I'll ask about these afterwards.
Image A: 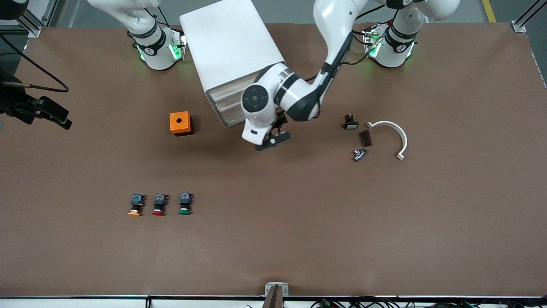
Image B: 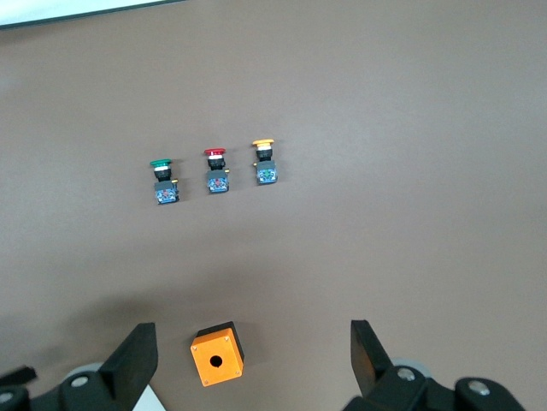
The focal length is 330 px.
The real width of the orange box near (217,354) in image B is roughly 8 cm.
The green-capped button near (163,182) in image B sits 58 cm from the camera.
